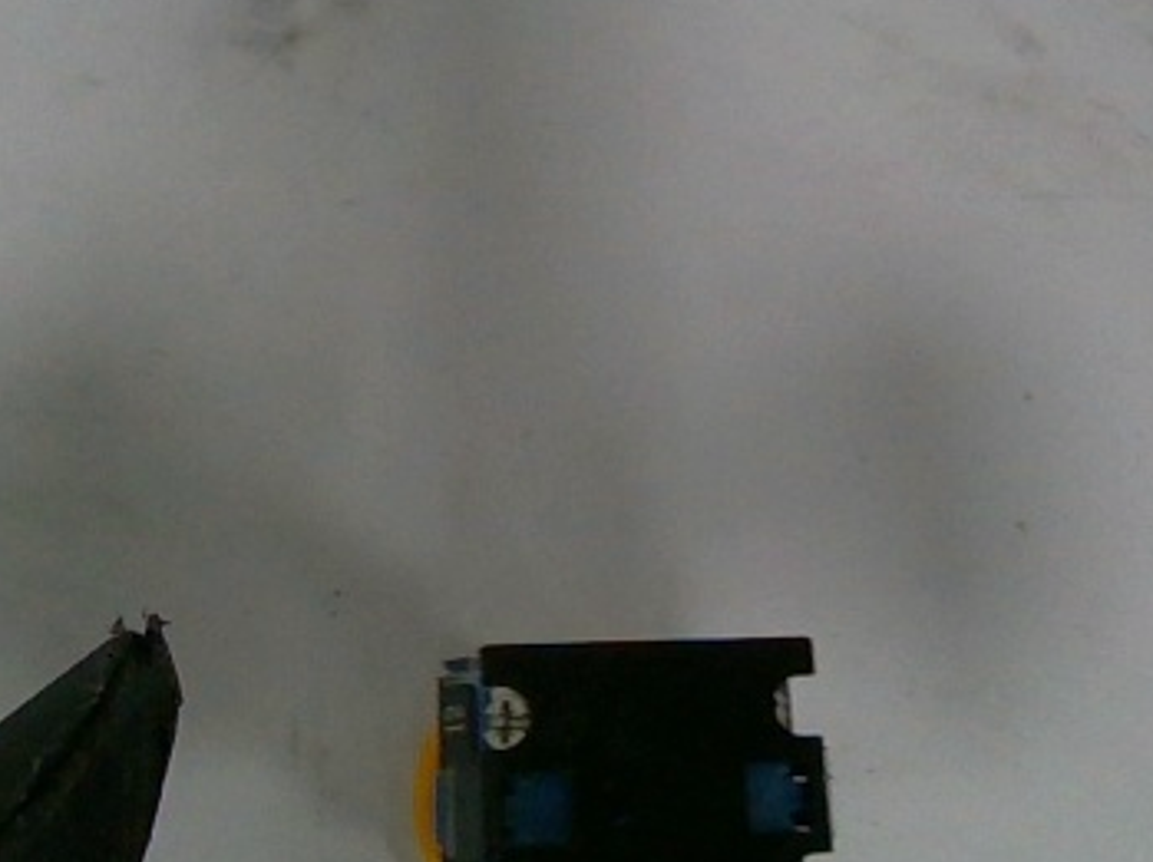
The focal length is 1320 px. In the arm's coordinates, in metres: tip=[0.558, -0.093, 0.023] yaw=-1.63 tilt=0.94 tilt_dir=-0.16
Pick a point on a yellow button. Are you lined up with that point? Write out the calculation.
Yellow button: at (639, 814)
Where the gripper would land, going straight down: (635, 686)
Error right in the picture ≈ 0.001 m
Error up in the picture ≈ -0.011 m
Picture right, in the arm's axes = (cos(yaw), sin(yaw)) = (cos(-1.63), sin(-1.63)) = (-0.059, -0.998)
Picture up, in the arm's axes = (-sin(yaw), cos(yaw)) = (0.998, -0.059)
Move = error right * picture right + error up * picture up = 0.001 * (-0.059, -0.998) + (-0.011) * (0.998, -0.059) = (-0.011, 0.000) m
New position = tip + move = (0.558, -0.093) + (-0.011, 0.000) = (0.547, -0.093) m
Length of the move = sqrt((-0.011)^2 + 0.000^2) = 0.011 m
Lined up (within 0.02 m)? 0.011 < 0.02, so yes
